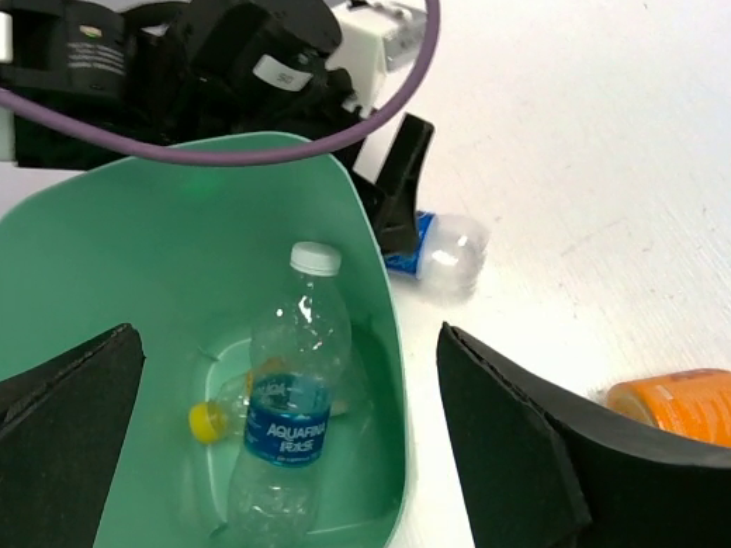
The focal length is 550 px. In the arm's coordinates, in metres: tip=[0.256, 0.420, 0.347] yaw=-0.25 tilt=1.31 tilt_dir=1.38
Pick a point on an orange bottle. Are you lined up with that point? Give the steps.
Orange bottle: at (710, 406)
Going straight down, the gripper lands at: (393, 457)
Offset right in the image ≈ 0.206 m
Offset up in the image ≈ 0.021 m
Image right, in the arm's axes = (cos(yaw), sin(yaw)) = (cos(-0.25), sin(-0.25)) = (0.969, -0.247)
Image up, in the arm's axes = (-sin(yaw), cos(yaw)) = (0.247, 0.969)
Move = offset right · image right + offset up · image up = 0.206 · (0.969, -0.247) + 0.021 · (0.247, 0.969) = (0.205, -0.031) m
Goal = tip + move = (0.256, 0.420) + (0.205, -0.031) = (0.461, 0.389) m
Length of the move = √(0.205² + (-0.031)²) = 0.207 m
Lined up (within 0.02 m)? 0.207 ≥ 0.02, so no
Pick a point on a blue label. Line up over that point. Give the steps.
Blue label: at (286, 439)
Going straight down, the gripper lands at: (393, 457)
Offset right in the image ≈ -0.062 m
Offset up in the image ≈ 0.003 m
Image right, in the arm's axes = (cos(yaw), sin(yaw)) = (cos(-0.25), sin(-0.25)) = (0.969, -0.247)
Image up, in the arm's axes = (-sin(yaw), cos(yaw)) = (0.247, 0.969)
Move = offset right · image right + offset up · image up = -0.062 · (0.969, -0.247) + 0.003 · (0.247, 0.969) = (-0.059, 0.018) m
Goal = tip + move = (0.256, 0.420) + (-0.059, 0.018) = (0.197, 0.438) m
Length of the move = √((-0.059)² + 0.018²) = 0.062 m
Lined up before the move (within 0.02 m)? 0.062 ≥ 0.02, so no
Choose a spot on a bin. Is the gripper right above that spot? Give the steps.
Bin: at (173, 252)
Going straight down, the gripper lands at: (393, 457)
Offset right in the image ≈ -0.125 m
Offset up in the image ≈ 0.116 m
Image right, in the arm's axes = (cos(yaw), sin(yaw)) = (cos(-0.25), sin(-0.25)) = (0.969, -0.247)
Image up, in the arm's axes = (-sin(yaw), cos(yaw)) = (0.247, 0.969)
Move = offset right · image right + offset up · image up = -0.125 · (0.969, -0.247) + 0.116 · (0.247, 0.969) = (-0.092, 0.143) m
Goal = tip + move = (0.256, 0.420) + (-0.092, 0.143) = (0.164, 0.563) m
Length of the move = √((-0.092)² + 0.143²) = 0.170 m
Lined up (within 0.02 m)? 0.170 ≥ 0.02, so no
